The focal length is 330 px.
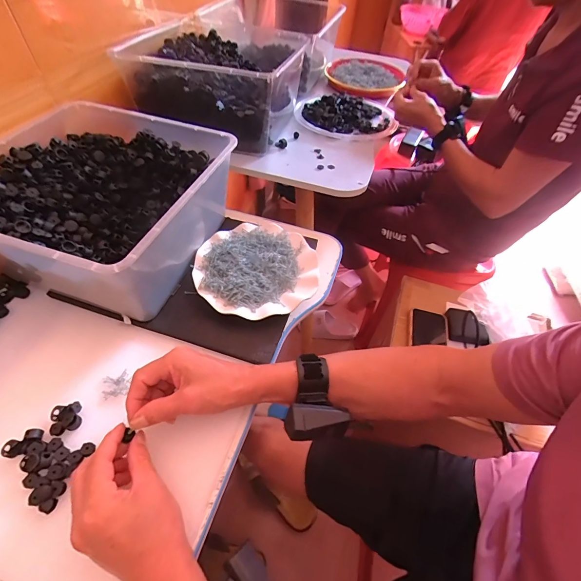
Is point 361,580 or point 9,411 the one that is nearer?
point 9,411

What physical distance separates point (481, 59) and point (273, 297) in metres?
1.794

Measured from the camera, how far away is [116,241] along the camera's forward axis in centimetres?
48.4

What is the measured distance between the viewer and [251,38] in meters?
1.012

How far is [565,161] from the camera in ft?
1.790

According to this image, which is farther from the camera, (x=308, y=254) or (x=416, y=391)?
(x=308, y=254)

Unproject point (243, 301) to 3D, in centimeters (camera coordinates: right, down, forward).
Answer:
(-6.4, 1.5, 45.1)

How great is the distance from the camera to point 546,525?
26.7cm

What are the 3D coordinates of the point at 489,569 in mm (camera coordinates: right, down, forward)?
(224, 314, 369)

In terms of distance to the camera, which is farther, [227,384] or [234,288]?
[234,288]

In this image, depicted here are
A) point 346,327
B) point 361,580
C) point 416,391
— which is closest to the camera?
point 416,391

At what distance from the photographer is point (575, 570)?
238mm

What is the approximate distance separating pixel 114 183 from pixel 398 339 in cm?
61.4

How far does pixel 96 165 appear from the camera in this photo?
1.642ft

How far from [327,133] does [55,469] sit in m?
0.717

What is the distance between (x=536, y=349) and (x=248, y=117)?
0.549 meters

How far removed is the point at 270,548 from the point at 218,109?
1.009m

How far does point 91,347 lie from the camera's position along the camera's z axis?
42.8 cm

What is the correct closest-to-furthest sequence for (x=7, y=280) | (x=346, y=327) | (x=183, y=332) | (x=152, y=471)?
(x=152, y=471)
(x=183, y=332)
(x=7, y=280)
(x=346, y=327)

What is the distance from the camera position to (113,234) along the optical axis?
1.597ft

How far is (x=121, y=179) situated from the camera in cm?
51.2

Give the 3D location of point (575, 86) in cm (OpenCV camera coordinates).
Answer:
(42.5, -30.5, 48.9)

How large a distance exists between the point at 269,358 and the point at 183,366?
0.405 ft
